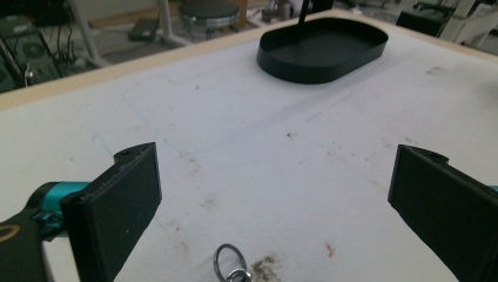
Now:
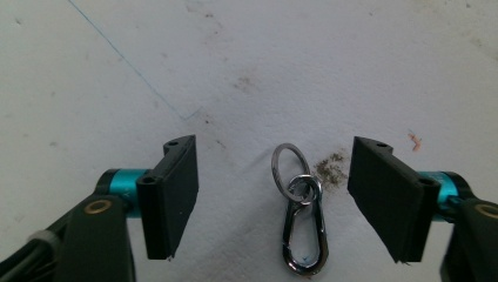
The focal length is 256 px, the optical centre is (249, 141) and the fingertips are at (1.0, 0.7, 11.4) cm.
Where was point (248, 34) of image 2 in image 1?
[216, 172]
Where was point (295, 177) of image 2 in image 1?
[233, 271]
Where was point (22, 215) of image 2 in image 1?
out of view
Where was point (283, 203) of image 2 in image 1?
out of view
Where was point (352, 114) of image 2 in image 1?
[283, 228]
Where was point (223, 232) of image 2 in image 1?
out of view
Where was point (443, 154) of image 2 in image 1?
[352, 261]
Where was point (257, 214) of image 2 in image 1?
out of view
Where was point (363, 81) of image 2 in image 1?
[292, 205]
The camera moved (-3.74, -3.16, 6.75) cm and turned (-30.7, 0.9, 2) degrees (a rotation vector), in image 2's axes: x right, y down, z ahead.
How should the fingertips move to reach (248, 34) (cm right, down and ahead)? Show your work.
Match in image 1: (216, 172)
Lens distortion: small
With the camera's turn undone = (216, 172) rotated by (30.7, -0.9, -2) degrees = (207, 29)
Shift in x = 207 − 248 = -41 px
Pixels from centre = 207 − 249 = -42 px
Depth = (focal length × move right − pixels from centre × move ahead) / shift = (256 × (-3.74) − (-42) × 6.75) / (-41) = (-957.44 − (-283.5)) / (-41) = -673.94 / (-41) = 16.4 cm
Right of the camera = (x − centre x) × depth / focal length = (248 − 249) × 16.4 / 256 = -0.1 cm
Down from the camera = (y − centre y) × depth / focal length = (34 − 141) × 16.4 / 256 = -6.9 cm
Offset = (right, down, depth) − fingertips = (-0.1, -6.9, 16.4) − (1.0, 0.7, 11.4) = (-1.1, -7.6, 5.0) cm
Is that point where the fingertips would close? no
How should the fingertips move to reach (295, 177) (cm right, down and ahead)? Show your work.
Match in image 1: (233, 271)
Lens distortion: small
With the camera's turn undone = (233, 271) rotated by (30.7, -0.9, -2) degrees = (233, 125)
Shift in x = 233 − 295 = -62 px
Pixels from centre = 233 − 249 = -16 px
Depth = (focal length × move right − pixels from centre × move ahead) / shift = (256 × (-3.74) − (-16) × 6.75) / (-62) = (-957.44 − (-108)) / (-62) = -849.44 / (-62) = 13.7 cm
Right of the camera = (x − centre x) × depth / focal length = (295 − 249) × 13.7 / 256 = 2.5 cm
Down from the camera = (y − centre y) × depth / focal length = (177 − 141) × 13.7 / 256 = 1.9 cm
Offset = (right, down, depth) − fingertips = (2.5, 1.9, 13.7) − (1.0, 0.7, 11.4) = (1.5, 1.2, 2.3) cm
Is that point where the fingertips would close? no
